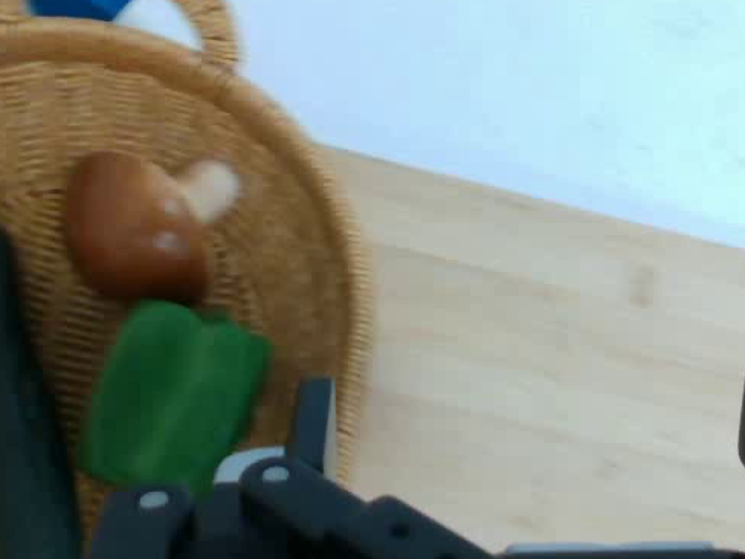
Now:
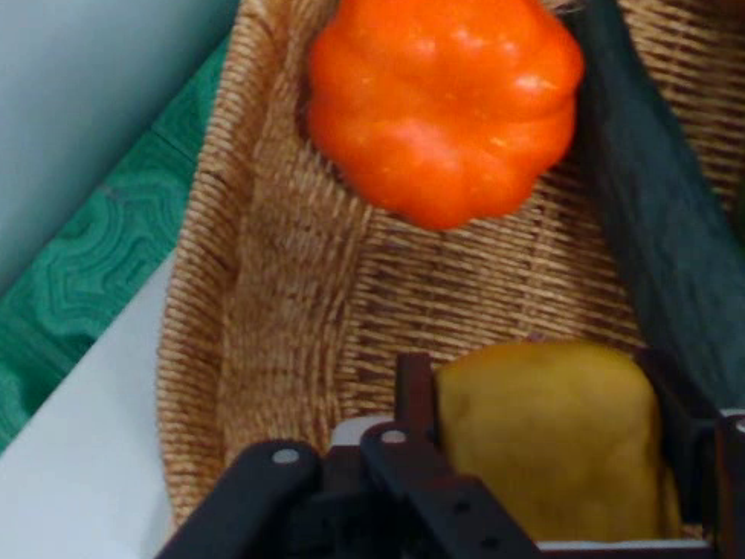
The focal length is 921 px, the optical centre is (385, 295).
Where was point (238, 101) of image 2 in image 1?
out of view
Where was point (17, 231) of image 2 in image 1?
out of view
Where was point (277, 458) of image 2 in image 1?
on the gripper
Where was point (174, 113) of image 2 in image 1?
out of view
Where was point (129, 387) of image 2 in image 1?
out of view
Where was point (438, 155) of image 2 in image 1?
out of view
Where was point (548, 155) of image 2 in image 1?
out of view
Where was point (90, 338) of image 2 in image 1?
out of view
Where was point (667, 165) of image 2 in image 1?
[13, 420]
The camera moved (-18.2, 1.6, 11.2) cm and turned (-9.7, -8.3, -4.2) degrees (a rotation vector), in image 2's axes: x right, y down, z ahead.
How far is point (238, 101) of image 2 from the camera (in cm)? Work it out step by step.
In image 1: out of view, so can't triangulate
Depth ≈ 27.8 cm
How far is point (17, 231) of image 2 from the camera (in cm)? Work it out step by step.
In image 1: out of view, so can't triangulate
Depth ≈ 52.3 cm
